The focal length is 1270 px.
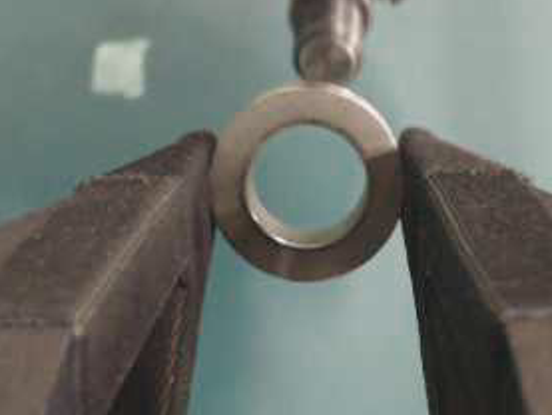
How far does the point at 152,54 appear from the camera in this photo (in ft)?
0.996

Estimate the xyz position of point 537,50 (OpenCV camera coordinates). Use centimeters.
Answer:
(6.9, -4.1, 33.2)

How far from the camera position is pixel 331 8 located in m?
0.160

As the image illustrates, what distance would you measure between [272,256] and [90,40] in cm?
15.3

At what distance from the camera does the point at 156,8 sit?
0.310 m

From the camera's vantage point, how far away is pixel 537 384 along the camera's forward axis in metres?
0.078

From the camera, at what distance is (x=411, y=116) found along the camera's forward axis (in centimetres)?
31.2

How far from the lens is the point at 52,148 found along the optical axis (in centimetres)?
28.5

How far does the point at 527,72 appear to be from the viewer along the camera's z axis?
32.7 cm

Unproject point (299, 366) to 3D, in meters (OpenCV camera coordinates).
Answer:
(0.005, 0.034, 0.273)

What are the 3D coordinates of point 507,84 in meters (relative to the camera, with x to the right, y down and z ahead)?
(0.060, -0.031, 0.324)

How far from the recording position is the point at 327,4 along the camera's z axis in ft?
0.526

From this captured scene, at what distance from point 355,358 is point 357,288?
0.055 feet

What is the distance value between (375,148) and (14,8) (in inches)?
6.62

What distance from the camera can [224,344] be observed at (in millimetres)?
273
